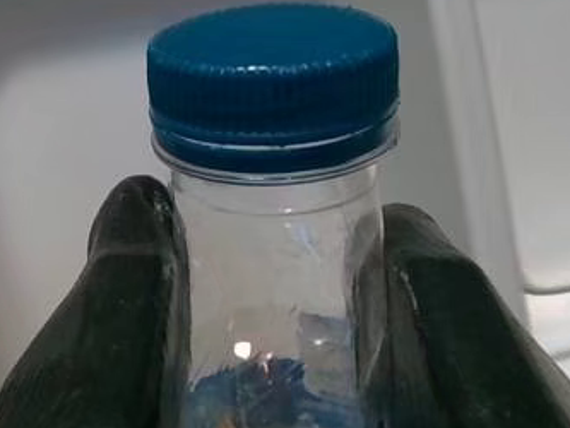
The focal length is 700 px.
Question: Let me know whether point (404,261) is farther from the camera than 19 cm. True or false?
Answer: false

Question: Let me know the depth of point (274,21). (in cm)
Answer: Maybe 8.1 cm.

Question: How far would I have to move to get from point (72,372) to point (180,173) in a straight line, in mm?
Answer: Somewhere around 25 mm.

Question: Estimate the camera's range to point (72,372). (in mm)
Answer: 63 mm or so.

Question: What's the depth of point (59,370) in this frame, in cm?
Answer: About 6.3 cm from the camera.

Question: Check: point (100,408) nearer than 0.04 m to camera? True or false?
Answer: false

